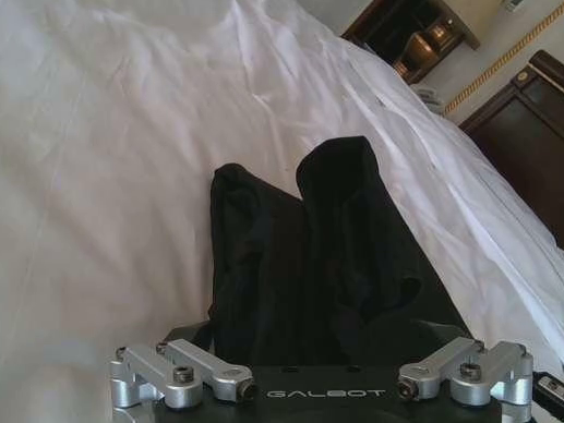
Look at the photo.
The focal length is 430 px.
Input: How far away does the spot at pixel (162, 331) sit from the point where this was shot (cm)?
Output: Roughly 19.1 cm from the viewpoint.
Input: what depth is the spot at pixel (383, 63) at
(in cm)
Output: Around 151.6 cm.
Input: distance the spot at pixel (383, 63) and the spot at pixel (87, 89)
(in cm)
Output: Estimated: 141.9 cm.
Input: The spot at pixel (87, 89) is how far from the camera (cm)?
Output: About 25.2 cm from the camera.
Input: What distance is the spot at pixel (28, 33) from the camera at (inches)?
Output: 9.9 in or so.
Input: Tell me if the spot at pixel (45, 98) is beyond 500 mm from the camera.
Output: no
